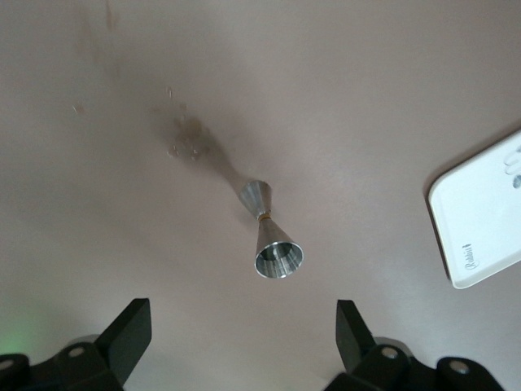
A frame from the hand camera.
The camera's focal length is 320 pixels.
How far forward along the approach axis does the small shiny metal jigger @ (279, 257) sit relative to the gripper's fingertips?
Around 6.0 in
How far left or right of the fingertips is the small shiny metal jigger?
1.1 in to the right
